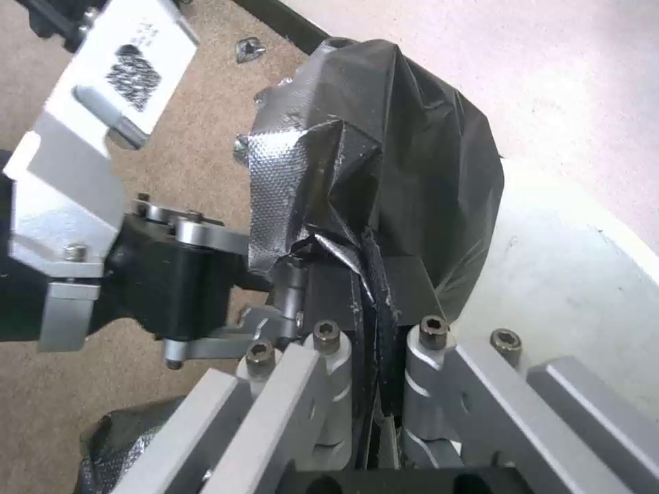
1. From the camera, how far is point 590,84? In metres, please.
about 0.407 metres
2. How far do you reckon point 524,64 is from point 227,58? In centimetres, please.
about 52.7 centimetres
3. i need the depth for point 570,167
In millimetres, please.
about 480 millimetres
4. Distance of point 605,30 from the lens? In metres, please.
about 0.372 metres
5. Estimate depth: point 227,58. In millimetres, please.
about 663 millimetres
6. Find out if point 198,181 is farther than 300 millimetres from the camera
yes
